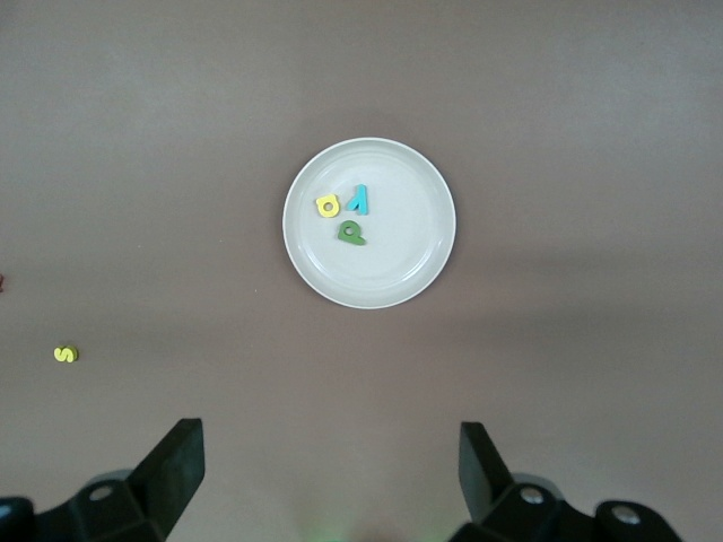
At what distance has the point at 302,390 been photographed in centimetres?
58.0

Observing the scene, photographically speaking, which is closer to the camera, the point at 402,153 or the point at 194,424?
the point at 194,424

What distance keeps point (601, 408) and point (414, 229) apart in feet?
1.156

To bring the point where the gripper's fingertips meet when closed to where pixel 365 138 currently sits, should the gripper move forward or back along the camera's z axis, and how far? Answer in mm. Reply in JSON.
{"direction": "forward", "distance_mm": 314}

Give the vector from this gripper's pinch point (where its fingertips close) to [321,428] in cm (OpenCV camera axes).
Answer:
(-4.8, 15.2, 43.0)

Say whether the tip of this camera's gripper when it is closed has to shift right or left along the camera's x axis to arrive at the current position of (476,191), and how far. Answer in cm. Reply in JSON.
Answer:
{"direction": "right", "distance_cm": 14.2}

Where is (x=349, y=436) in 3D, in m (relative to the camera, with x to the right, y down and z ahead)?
(-0.020, 0.224, 0.596)

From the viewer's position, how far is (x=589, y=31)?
471mm

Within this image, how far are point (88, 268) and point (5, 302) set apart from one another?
123mm

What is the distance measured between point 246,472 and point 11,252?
418 mm

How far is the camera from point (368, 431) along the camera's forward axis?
1.948ft

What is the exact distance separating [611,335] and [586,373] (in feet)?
0.190

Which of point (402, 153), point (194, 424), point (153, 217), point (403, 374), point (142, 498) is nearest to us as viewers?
point (142, 498)

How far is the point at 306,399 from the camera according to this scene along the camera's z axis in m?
0.583

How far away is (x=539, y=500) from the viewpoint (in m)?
0.101

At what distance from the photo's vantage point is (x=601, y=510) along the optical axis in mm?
98

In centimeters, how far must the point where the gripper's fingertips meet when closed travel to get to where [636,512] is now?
9.9

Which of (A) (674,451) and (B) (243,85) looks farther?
(A) (674,451)

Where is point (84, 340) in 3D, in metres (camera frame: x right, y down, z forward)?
(-0.366, 0.089, 0.567)

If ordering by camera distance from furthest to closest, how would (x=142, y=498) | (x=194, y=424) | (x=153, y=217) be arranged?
(x=153, y=217)
(x=194, y=424)
(x=142, y=498)

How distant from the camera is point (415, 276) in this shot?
52.9 centimetres

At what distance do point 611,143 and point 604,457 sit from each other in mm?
419

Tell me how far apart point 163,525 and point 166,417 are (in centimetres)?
53.5

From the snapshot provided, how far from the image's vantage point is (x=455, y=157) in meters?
0.504

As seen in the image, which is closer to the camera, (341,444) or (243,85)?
(243,85)

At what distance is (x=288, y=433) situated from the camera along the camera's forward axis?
597mm

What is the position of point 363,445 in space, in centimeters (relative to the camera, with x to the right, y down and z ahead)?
(-0.2, 23.8, 59.9)
